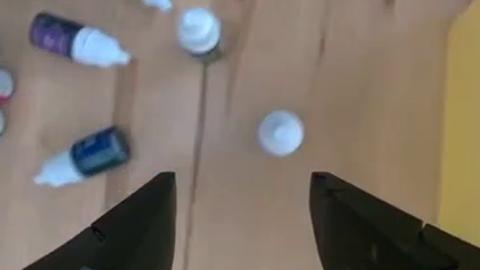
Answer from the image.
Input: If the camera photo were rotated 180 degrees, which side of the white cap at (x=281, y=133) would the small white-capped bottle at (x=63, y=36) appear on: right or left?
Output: right
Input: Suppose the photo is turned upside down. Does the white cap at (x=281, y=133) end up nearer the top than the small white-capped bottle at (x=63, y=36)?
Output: yes
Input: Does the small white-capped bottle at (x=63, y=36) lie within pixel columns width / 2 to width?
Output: no
